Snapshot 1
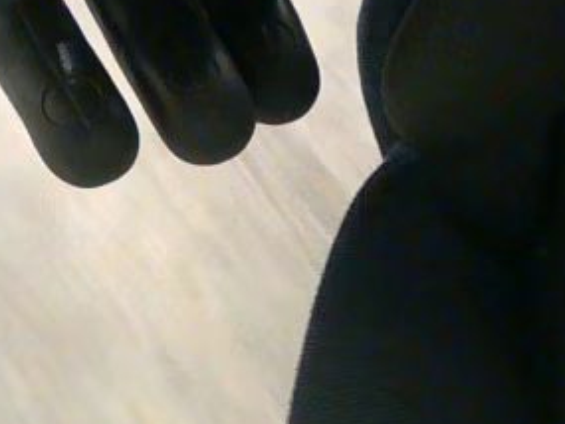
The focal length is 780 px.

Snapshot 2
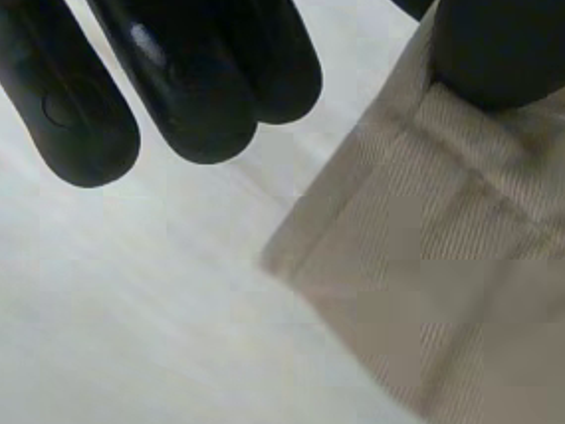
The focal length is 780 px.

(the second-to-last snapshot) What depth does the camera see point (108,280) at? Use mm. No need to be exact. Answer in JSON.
{"result_mm": 558}
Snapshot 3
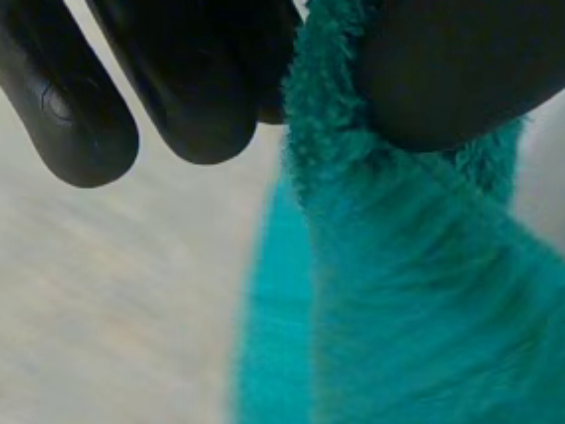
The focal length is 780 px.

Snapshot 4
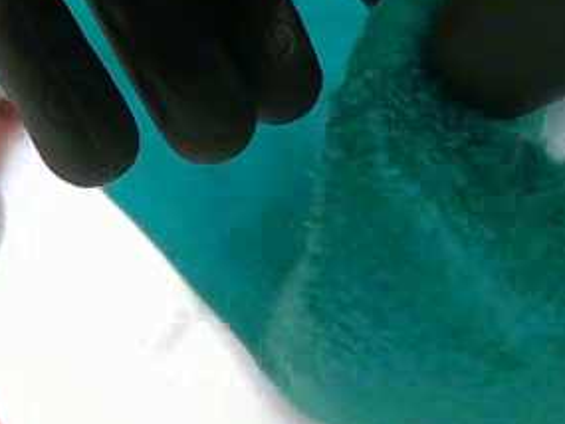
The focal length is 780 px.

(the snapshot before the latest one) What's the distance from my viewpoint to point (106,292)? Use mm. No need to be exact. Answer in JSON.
{"result_mm": 601}
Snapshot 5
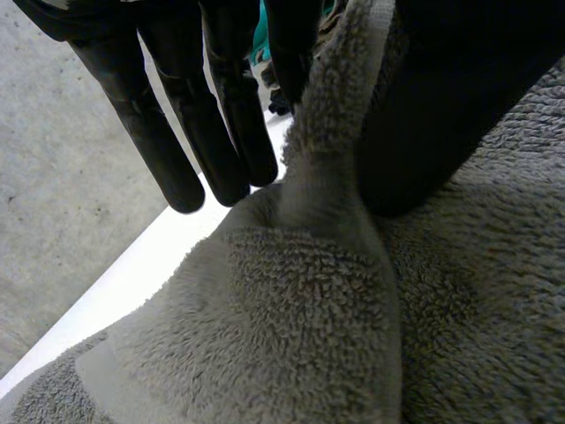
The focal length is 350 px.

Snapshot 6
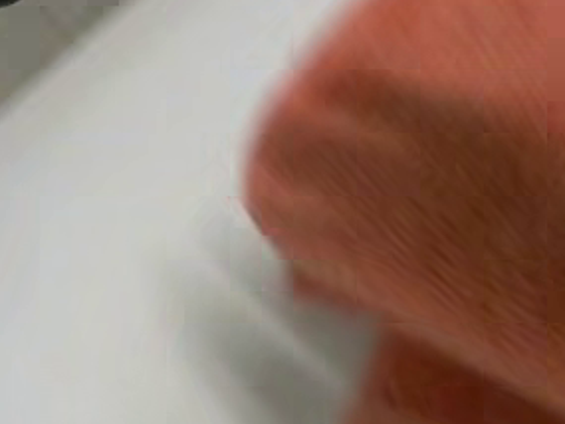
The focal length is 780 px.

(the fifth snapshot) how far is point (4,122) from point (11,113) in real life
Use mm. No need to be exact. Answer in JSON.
{"result_mm": 17}
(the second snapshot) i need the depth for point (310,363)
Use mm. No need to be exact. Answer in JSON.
{"result_mm": 537}
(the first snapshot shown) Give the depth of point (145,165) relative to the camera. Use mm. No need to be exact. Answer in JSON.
{"result_mm": 594}
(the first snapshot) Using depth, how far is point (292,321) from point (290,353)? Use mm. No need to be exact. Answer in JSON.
{"result_mm": 22}
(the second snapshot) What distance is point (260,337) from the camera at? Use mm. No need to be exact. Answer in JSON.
{"result_mm": 549}
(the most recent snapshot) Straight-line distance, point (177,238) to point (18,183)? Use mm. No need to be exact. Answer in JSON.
{"result_mm": 204}
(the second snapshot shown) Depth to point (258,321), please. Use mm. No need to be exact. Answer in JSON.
{"result_mm": 554}
